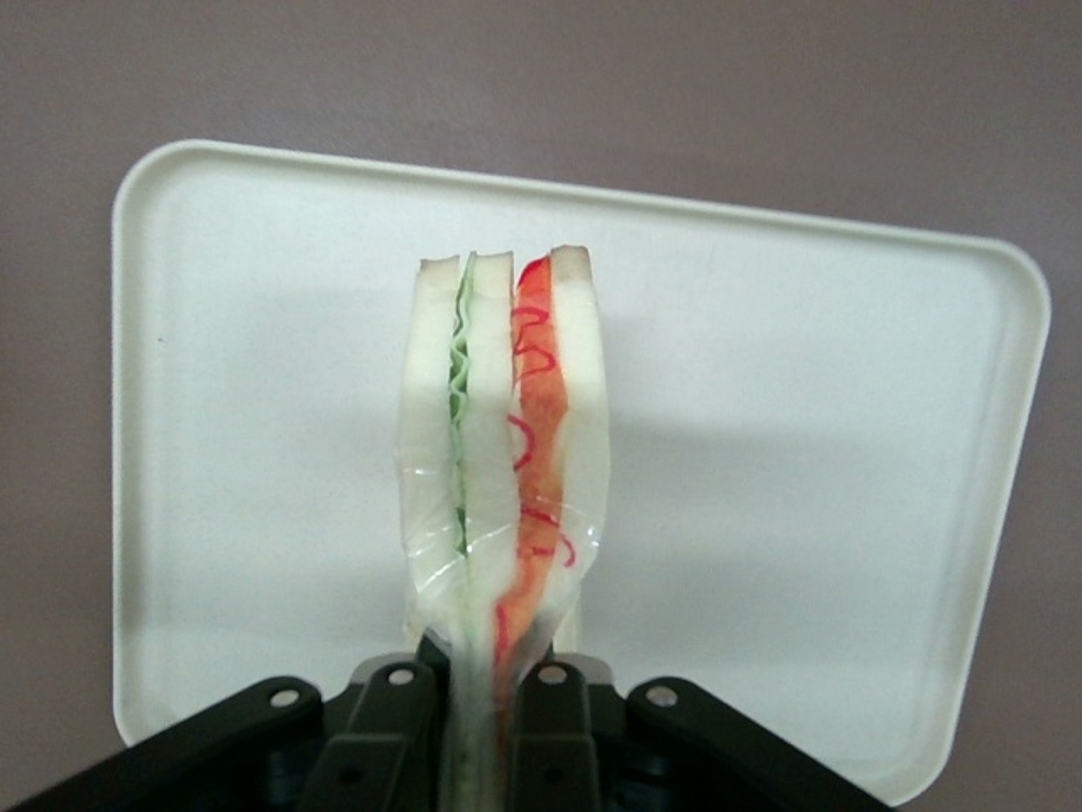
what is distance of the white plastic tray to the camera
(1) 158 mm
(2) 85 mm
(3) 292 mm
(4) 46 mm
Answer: 3
